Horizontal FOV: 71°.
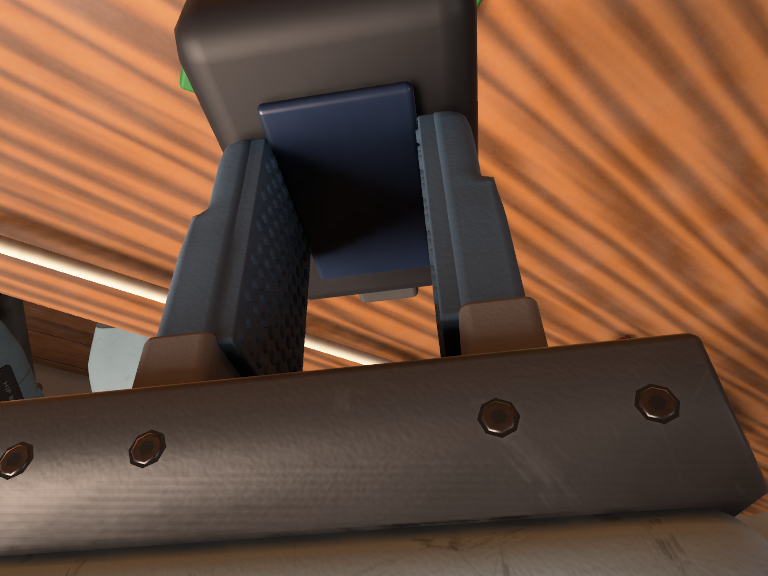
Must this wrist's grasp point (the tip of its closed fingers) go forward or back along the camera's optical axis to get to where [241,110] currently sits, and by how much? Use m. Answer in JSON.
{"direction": "back", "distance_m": 0.018}

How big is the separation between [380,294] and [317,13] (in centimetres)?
9.7

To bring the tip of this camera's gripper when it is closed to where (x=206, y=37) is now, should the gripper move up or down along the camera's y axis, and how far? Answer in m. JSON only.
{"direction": "up", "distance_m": 0.023}

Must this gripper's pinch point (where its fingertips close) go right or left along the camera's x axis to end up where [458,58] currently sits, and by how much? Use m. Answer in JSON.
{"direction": "right", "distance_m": 0.021}

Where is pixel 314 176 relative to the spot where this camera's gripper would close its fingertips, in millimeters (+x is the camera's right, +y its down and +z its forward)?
(-9, -2, -8)

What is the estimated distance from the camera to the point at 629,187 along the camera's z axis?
369 mm

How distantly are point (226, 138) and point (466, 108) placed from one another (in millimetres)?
52

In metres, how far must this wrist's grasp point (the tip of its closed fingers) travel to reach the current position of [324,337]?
0.386

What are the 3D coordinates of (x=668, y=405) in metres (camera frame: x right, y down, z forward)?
(0.032, 0.013, 0.060)

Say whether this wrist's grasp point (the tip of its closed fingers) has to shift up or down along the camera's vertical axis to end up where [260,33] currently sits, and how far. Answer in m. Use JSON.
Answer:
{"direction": "up", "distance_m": 0.024}

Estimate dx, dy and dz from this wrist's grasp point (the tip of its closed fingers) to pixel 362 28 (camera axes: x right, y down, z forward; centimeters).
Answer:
(0.2, -2.4, -3.0)

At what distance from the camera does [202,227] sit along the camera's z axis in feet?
0.329

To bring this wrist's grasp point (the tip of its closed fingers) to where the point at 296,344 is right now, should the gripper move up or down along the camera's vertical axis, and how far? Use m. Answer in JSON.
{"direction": "down", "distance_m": 0.036}

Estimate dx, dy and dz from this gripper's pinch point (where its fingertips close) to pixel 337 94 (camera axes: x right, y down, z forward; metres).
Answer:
(-0.003, -0.015, -0.022)

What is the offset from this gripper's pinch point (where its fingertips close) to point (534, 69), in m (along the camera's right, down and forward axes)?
(0.090, -0.098, 0.169)

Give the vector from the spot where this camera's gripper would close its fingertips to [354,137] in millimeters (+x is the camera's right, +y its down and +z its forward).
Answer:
(0, -9, -15)

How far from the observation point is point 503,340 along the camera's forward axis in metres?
0.075

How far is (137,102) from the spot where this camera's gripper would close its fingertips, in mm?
237

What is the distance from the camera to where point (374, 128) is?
0.368 feet

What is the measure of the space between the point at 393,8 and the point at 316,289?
0.083m
